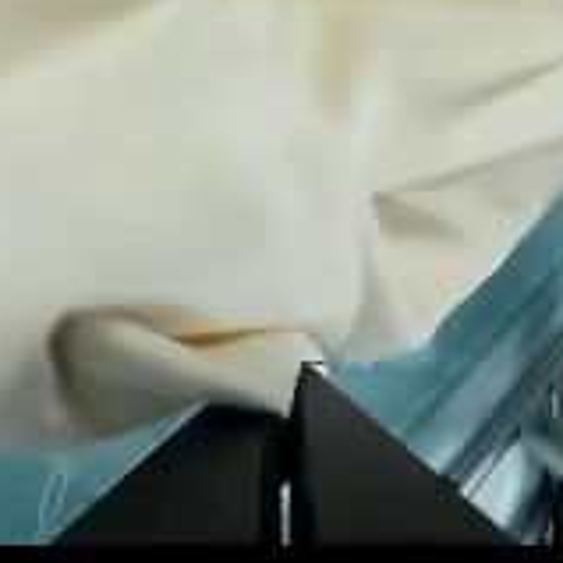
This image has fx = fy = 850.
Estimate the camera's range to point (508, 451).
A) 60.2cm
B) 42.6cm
A) 60.2cm
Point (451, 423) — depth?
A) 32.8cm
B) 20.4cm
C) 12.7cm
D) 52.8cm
D) 52.8cm
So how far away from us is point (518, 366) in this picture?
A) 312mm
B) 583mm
B) 583mm
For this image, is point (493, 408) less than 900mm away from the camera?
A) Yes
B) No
A) Yes
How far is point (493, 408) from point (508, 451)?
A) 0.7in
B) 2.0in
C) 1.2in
B) 2.0in
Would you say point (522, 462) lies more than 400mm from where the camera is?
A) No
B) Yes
B) Yes
